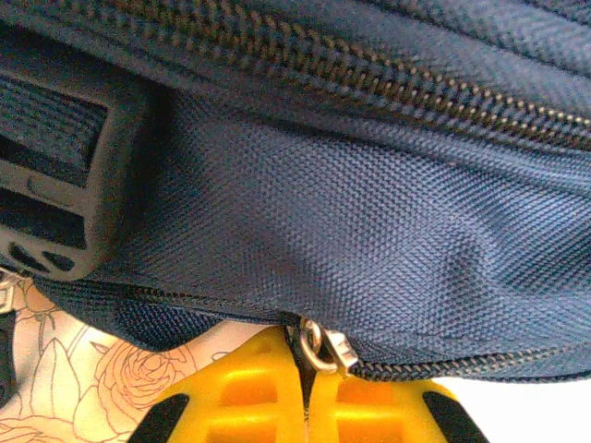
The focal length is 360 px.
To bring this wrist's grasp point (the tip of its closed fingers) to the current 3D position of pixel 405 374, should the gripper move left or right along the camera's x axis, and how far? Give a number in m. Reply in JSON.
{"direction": "right", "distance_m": 0.017}

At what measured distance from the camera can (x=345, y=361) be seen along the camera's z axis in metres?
0.06

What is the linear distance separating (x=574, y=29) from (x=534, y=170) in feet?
0.06

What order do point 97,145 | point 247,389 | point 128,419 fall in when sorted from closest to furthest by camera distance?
point 97,145
point 247,389
point 128,419

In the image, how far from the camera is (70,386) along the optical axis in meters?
0.10

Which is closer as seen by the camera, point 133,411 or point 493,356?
point 493,356

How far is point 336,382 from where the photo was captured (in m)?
0.07

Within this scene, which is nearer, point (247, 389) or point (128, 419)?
point (247, 389)

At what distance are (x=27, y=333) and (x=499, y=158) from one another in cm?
12.2

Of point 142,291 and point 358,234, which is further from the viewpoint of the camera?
point 142,291

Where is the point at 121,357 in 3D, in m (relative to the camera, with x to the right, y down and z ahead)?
(-0.049, 0.037, 0.098)

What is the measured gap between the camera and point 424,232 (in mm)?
53

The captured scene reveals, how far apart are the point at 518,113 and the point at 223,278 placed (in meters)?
0.05

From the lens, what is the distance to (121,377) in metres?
0.10

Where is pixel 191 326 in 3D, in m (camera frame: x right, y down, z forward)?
(-0.027, 0.026, 0.089)

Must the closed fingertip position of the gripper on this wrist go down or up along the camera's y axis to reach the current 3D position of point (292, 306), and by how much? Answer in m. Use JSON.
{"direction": "up", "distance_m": 0.020}

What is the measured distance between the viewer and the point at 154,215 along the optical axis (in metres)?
0.06

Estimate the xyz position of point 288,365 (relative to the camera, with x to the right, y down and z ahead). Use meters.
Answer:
(-0.002, 0.029, 0.073)

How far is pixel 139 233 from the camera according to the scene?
6.4 centimetres

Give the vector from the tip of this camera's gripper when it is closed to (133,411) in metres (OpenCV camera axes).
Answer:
(-0.046, 0.016, 0.001)

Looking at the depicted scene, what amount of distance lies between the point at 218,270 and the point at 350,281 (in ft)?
0.08

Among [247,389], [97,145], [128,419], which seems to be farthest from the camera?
[128,419]

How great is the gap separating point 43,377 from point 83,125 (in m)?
0.08

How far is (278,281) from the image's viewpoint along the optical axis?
0.197 feet

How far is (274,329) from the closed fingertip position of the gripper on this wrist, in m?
0.01

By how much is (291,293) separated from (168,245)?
23 millimetres

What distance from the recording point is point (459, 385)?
3.83 inches
